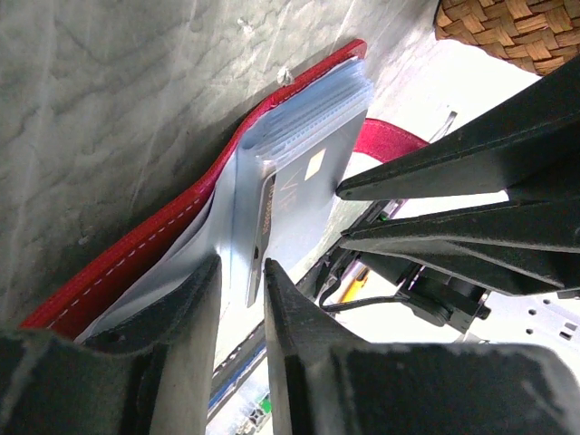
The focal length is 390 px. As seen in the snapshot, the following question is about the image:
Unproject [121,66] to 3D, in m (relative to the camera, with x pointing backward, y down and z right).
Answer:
(-0.071, -0.028, -0.031)

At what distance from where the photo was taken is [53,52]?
5.8 centimetres

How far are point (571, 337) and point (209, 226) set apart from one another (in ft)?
1.25

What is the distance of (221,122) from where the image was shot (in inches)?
4.28

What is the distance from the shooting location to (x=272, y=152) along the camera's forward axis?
11.2 cm

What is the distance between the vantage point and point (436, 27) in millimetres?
228

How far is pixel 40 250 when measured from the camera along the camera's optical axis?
7.8 centimetres

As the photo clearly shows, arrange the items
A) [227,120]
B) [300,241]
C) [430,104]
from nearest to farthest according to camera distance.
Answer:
[227,120] → [300,241] → [430,104]

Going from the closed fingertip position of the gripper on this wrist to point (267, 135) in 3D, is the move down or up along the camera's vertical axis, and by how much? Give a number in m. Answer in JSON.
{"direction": "up", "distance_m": 0.043}

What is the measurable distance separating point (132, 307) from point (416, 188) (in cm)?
11.5

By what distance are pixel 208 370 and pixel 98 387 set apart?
83 mm

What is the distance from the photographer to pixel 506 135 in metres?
0.13

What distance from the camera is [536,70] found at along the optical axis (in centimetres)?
21.2

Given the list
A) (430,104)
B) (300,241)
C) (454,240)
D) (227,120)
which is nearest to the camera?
(227,120)

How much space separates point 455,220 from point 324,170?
4.8cm

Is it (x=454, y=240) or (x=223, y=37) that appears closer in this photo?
(x=223, y=37)

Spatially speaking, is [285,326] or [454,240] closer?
[285,326]

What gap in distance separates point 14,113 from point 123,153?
0.03 metres

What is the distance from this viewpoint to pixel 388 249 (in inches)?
6.24

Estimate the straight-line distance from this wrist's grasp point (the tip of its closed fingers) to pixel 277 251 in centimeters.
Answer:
1.8

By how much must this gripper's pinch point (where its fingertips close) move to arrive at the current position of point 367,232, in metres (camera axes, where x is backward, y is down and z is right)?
(-0.003, -0.013, 0.048)

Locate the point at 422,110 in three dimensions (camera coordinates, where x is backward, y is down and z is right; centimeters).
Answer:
(-35.6, -9.5, 11.7)

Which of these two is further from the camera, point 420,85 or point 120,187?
point 420,85

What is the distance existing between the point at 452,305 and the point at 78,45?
405 millimetres

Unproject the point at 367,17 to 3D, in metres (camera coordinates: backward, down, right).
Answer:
(-0.150, -0.075, 0.029)

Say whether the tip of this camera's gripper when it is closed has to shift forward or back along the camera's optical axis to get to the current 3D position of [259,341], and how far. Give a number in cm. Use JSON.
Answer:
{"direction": "forward", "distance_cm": 20.2}

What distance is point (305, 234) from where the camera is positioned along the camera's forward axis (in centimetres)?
17.5
